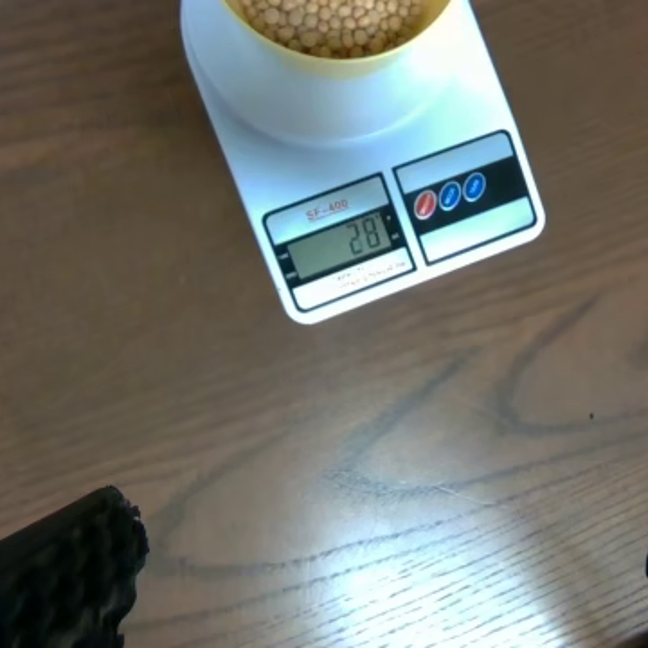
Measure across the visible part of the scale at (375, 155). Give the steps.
True size ≈ 15.0 cm
Edges: (231, 169), (493, 69)
Apparent size = √((493 - 231)² + (169 - 69)²) = 280 px
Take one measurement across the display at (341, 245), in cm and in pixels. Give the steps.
True size ≈ 5.1 cm
Edges: (293, 264), (384, 229)
Apparent size = √((384 - 293)² + (264 - 229)²) = 97 px
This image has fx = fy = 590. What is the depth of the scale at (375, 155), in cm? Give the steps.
Depth = focal length · true size / apparent size = 590 · 15.0 / 280 = 31.6 cm
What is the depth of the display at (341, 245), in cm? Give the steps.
Depth = focal length · true size / apparent size = 590 · 5.1 / 97 = 31.0 cm
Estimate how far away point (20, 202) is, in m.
0.310
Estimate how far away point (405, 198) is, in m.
0.312
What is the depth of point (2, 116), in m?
0.310
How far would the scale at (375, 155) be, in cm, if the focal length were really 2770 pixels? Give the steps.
Depth = focal length · true size / apparent size = 2770 · 15.0 / 280 = 148.4 cm
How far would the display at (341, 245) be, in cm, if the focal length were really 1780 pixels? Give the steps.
Depth = focal length · true size / apparent size = 1780 · 5.1 / 97 = 93.6 cm
